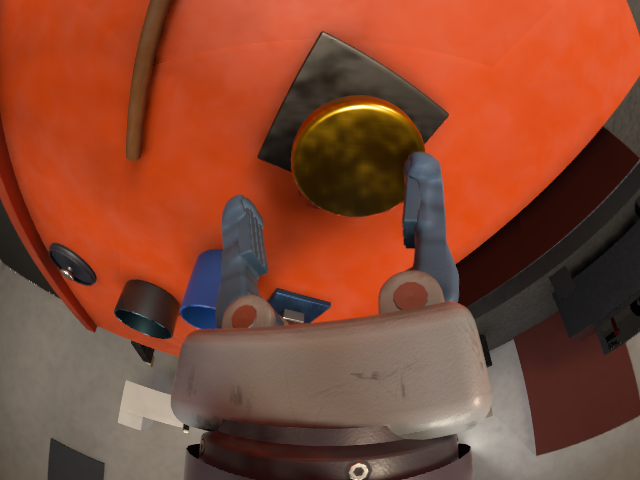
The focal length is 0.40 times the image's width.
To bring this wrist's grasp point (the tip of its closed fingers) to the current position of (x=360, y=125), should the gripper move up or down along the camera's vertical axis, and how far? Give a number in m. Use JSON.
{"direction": "up", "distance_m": 0.034}

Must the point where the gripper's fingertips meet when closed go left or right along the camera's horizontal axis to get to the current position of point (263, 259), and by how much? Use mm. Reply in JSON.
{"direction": "left", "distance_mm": 28}

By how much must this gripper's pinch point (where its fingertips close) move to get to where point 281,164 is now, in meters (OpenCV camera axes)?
(-0.034, -0.036, 0.076)

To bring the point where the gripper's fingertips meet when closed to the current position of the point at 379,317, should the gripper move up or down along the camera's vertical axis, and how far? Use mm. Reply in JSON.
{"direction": "down", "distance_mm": 40}

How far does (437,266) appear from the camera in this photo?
69mm

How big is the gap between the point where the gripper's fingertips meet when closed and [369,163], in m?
0.035

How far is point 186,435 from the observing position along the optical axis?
9.221ft

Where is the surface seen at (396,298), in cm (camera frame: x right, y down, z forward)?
(2.0, 1.5, 6.4)

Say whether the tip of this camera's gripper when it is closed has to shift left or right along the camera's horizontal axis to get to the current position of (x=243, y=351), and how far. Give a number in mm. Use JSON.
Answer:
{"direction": "left", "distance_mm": 20}

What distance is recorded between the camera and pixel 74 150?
0.176 meters

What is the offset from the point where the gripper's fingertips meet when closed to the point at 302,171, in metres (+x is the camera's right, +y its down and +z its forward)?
(-0.014, -0.015, 0.022)

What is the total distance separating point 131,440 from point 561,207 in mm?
4892

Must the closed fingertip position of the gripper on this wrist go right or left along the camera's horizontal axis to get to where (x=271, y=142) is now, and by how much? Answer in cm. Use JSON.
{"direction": "left", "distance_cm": 4.0}

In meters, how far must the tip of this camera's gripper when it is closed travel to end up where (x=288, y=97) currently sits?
0.085

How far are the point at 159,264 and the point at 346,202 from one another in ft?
1.012

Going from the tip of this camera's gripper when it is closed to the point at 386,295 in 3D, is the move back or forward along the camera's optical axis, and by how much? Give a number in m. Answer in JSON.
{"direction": "back", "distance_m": 0.054}

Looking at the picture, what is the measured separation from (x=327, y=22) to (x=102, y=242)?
40.2 cm

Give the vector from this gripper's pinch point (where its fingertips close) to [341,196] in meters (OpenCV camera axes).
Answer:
(0.010, -0.003, 0.035)

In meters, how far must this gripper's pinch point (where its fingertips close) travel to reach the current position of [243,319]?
0.073

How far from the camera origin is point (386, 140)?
0.414 feet
